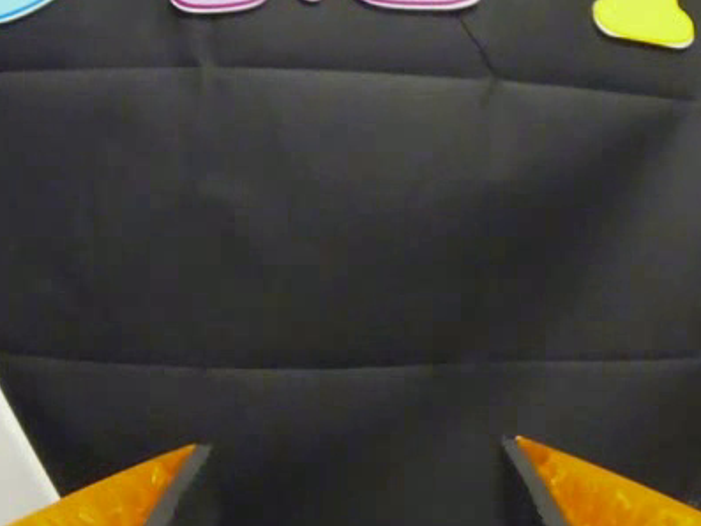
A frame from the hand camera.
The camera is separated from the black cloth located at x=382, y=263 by 0.641 m.
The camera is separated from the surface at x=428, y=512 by 0.701 m.
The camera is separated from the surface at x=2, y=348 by 0.613 m.
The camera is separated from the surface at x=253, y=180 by 0.616 m.
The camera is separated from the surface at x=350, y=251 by 0.636 m.
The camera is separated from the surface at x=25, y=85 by 0.571 m.
